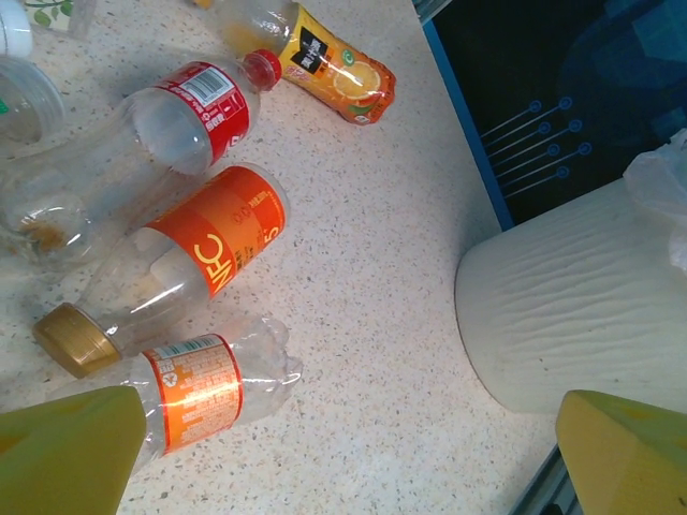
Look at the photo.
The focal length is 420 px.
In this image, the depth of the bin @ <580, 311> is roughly 374 millimetres.
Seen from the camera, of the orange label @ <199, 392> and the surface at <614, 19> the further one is the surface at <614, 19>.
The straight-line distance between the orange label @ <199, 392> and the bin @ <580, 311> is 331 millimetres.
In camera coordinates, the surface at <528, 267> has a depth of 428 millimetres.
